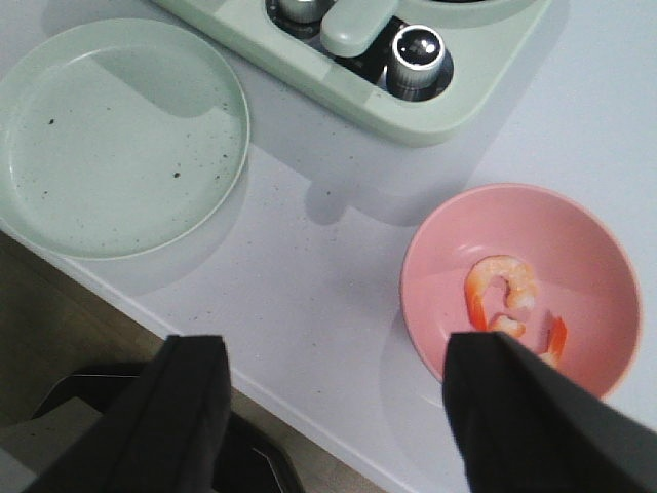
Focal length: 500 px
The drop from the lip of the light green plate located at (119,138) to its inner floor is 15 millimeters.
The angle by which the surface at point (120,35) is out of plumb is 38 deg.
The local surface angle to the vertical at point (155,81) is 88 deg.
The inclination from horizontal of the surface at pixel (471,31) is 1 deg.
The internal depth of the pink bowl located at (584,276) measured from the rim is 51 millimeters.
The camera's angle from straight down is 15 deg.
